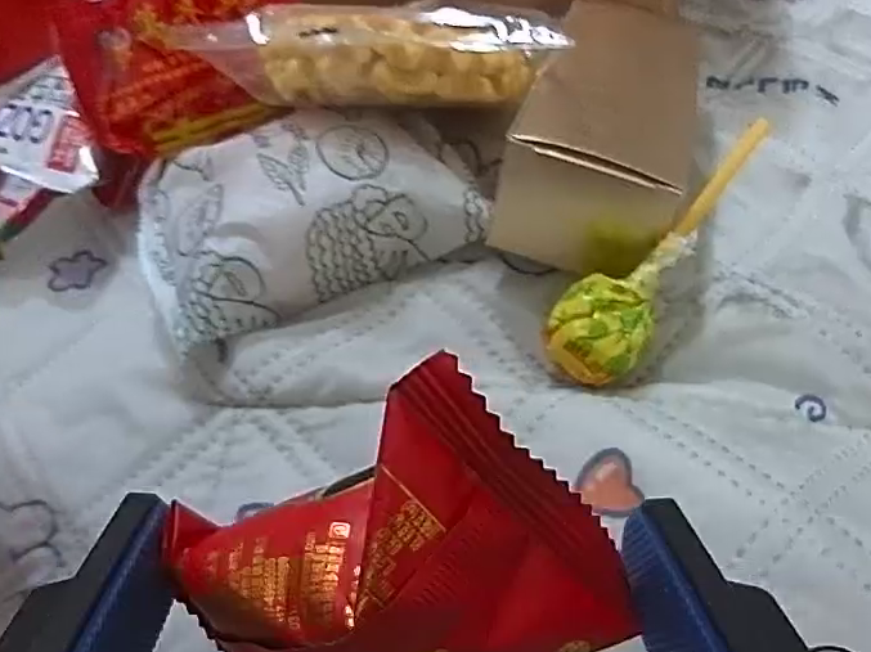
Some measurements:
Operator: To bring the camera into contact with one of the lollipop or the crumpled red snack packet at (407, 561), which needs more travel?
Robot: the lollipop
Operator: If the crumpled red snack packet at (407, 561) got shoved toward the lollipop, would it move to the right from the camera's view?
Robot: yes
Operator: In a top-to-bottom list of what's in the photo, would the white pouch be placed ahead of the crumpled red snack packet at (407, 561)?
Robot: yes
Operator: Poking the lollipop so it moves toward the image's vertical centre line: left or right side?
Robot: right
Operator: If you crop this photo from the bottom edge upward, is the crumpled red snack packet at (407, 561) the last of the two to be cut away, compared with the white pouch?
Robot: no
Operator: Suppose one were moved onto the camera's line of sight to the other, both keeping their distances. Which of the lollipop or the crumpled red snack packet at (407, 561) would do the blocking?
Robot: the crumpled red snack packet
